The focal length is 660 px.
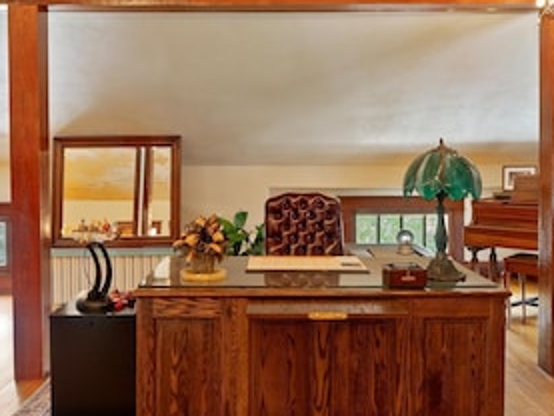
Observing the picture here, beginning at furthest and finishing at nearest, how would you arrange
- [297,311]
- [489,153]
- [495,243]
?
[489,153], [495,243], [297,311]

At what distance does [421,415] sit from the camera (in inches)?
113

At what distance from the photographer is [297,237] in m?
3.88

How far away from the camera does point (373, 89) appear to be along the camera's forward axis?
5.54 meters

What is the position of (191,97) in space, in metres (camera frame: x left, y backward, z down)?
(0.73, -5.58, -0.96)

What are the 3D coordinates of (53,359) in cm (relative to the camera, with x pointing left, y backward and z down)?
(103, -307, 69)

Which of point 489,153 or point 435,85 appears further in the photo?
point 489,153

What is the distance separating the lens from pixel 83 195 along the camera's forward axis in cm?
606

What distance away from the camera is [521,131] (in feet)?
20.3

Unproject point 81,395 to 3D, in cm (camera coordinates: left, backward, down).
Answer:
(91, -310, 87)

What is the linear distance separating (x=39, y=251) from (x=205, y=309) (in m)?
1.87

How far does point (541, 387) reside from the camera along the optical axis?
13.3 feet

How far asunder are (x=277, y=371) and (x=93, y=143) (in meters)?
3.83

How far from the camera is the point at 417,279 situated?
2835 millimetres

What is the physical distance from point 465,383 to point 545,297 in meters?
1.78

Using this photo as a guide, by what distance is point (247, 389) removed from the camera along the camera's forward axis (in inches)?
112

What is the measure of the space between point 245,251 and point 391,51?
1.94 metres

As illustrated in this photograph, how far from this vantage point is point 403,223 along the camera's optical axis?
7.02 meters

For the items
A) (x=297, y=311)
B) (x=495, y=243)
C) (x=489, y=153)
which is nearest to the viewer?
(x=297, y=311)

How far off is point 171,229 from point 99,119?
1192 millimetres

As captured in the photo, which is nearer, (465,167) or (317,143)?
(465,167)

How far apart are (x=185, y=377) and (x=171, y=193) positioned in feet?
11.3

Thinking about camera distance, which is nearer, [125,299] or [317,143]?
[125,299]
